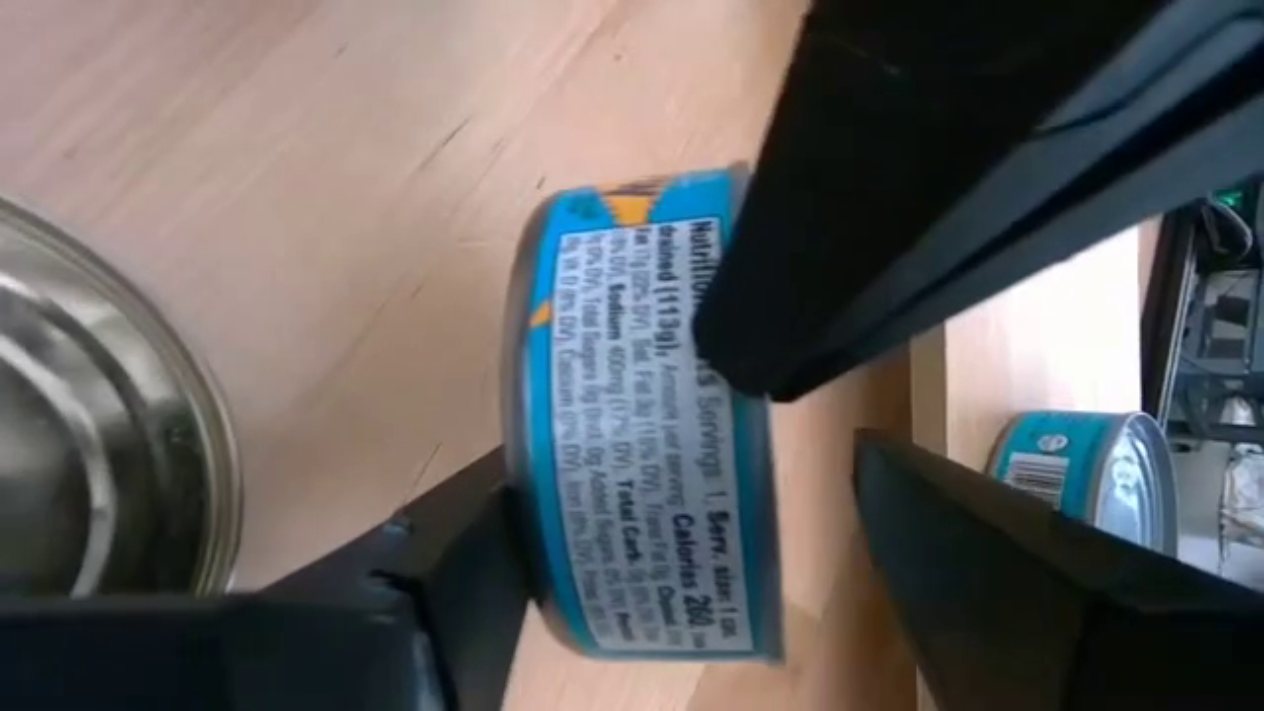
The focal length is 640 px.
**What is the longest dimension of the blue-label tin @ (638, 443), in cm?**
6.7 centimeters

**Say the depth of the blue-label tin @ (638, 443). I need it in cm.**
7.9 centimeters

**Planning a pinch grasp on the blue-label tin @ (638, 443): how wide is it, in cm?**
3.3 centimeters

